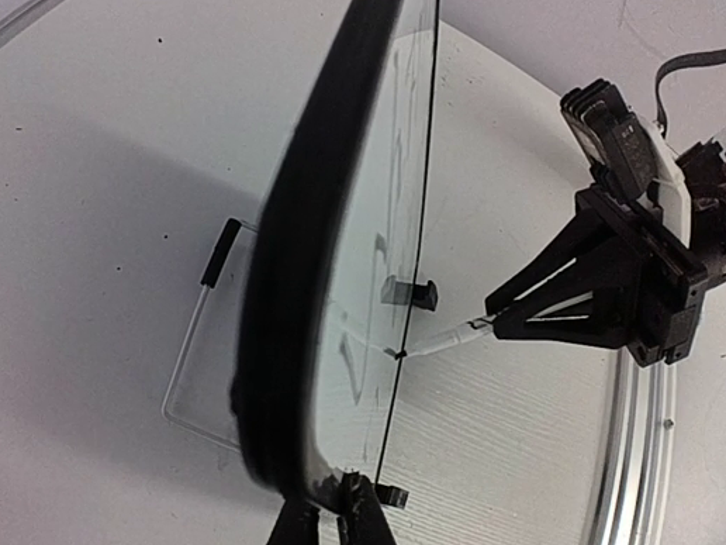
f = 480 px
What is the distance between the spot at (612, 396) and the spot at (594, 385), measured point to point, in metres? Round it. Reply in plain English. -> Straight-line distance, the spot at (612, 396) to the spot at (594, 385): 0.03 m.
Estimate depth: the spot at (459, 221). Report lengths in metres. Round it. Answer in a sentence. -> In this image, the depth of the spot at (459, 221) is roughly 0.44 m.
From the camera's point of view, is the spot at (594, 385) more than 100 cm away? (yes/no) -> no
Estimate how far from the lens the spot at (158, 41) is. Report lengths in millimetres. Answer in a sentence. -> The distance between the lens and the spot at (158, 41) is 409 mm.
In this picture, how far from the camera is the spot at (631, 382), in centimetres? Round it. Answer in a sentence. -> The spot at (631, 382) sits 43 cm from the camera.
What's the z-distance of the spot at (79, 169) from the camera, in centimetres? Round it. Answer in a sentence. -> In this image, the depth of the spot at (79, 169) is roughly 33 cm.
